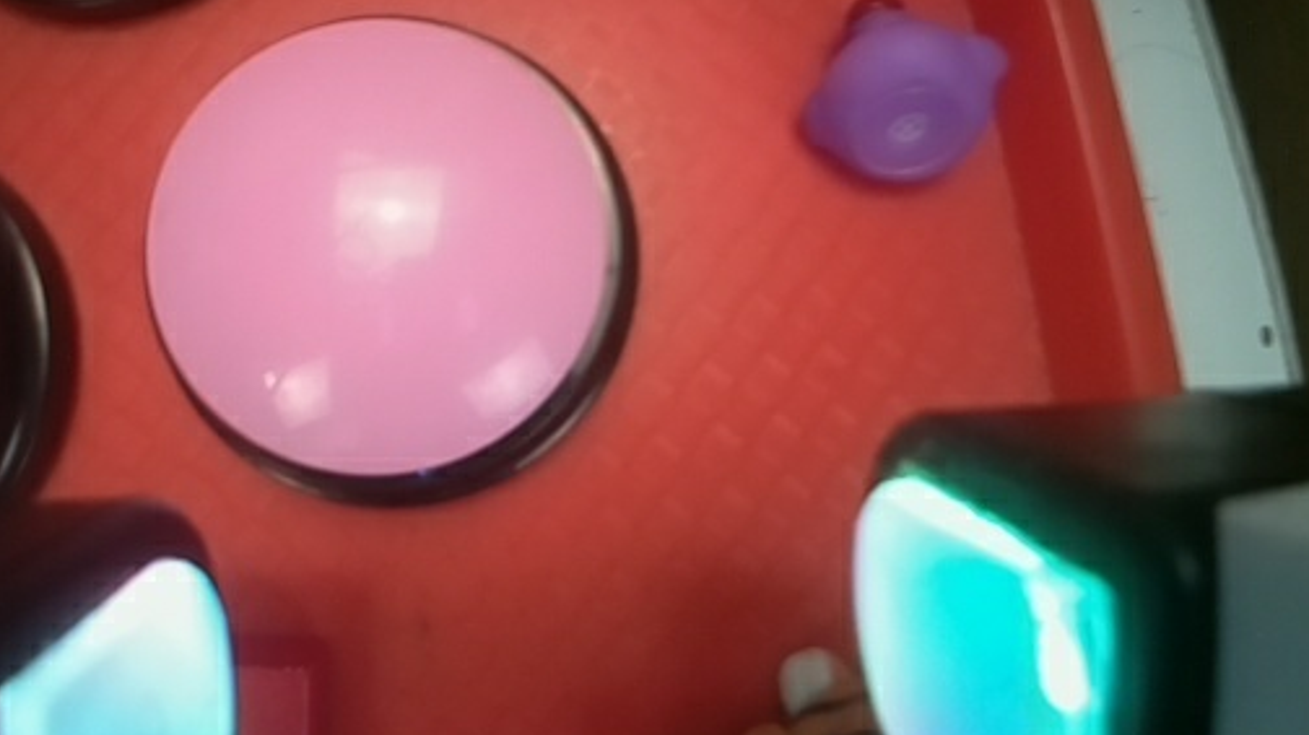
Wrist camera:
Is the small purple toy at column 899, row 105's width under 1 centimetre? (yes/no)
Answer: No
Measure how far the small purple toy at column 899, row 105 and the pink button at column 393, row 261 are from each other.
Answer: 9.2 centimetres
So how far away from us is the small purple toy at column 899, row 105 in this picture?
Answer: 15.0 centimetres
